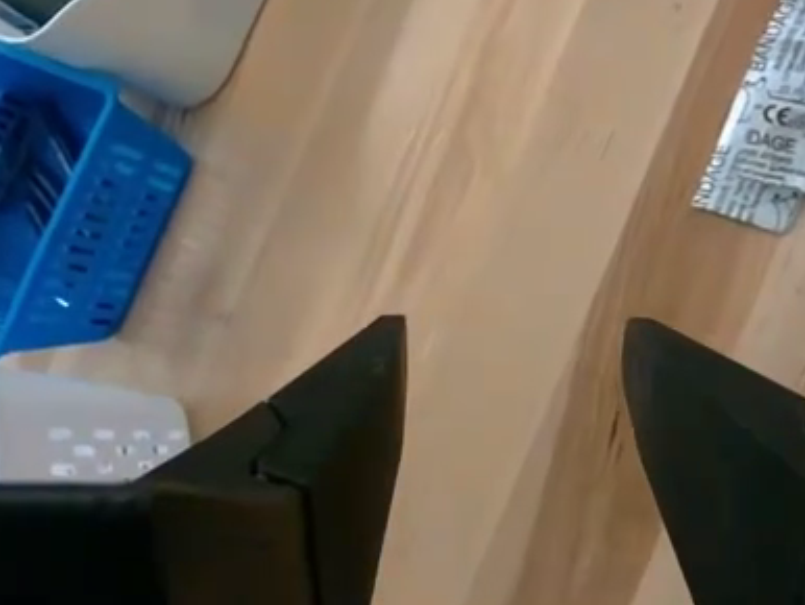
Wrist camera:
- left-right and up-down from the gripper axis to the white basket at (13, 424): 14 cm left, 6 cm down
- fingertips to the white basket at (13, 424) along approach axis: 7 cm
